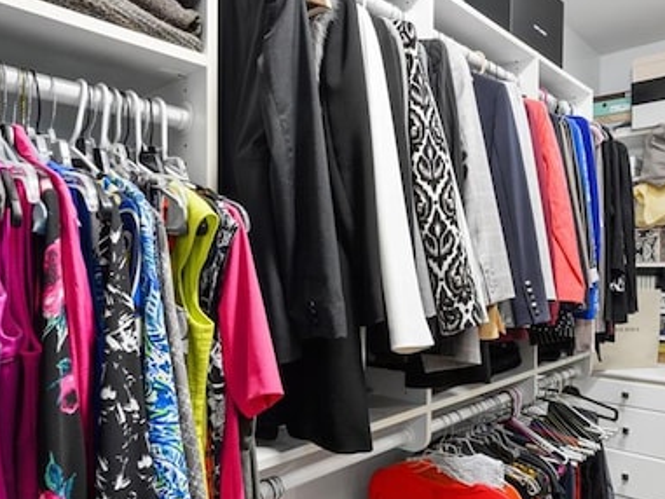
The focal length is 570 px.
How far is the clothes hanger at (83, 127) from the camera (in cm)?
82.3
